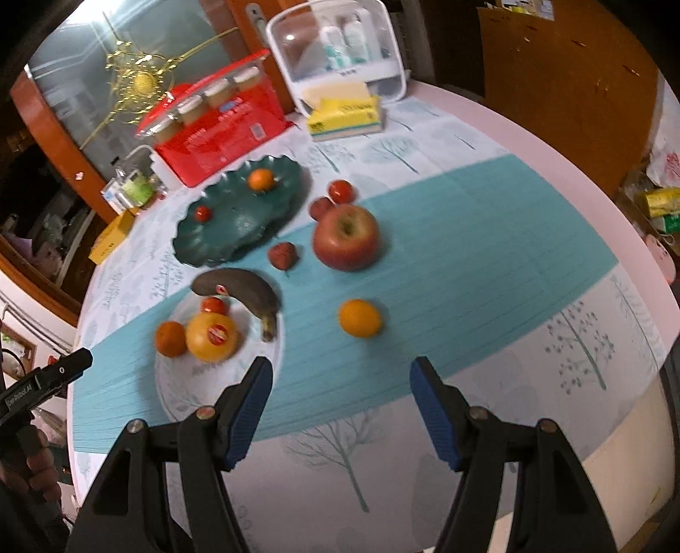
### What's the front-to-back distance from the red apple at (347, 237) to pixel (263, 241), relative to the camera? Reply in plain English.
Roughly 4.1 inches.

### Camera-to-pixel (423, 131) range? Reply in plain English.
14.7 inches from the camera.

### Length of the straight line joining pixel (392, 491) and the red apple at (347, 237)? Reply in plain English.
Approximately 8.5 inches.

### From the camera, how far is pixel (510, 394)? Reply in plain English.
It's 6.5 inches away.

### Which object lies further away from the lens, pixel (556, 209) or pixel (392, 491)? Reply in plain English.
Farther: pixel (556, 209)

### Distance of pixel (250, 262) from the lens? Reply in plain English.
Maybe 12.4 inches.

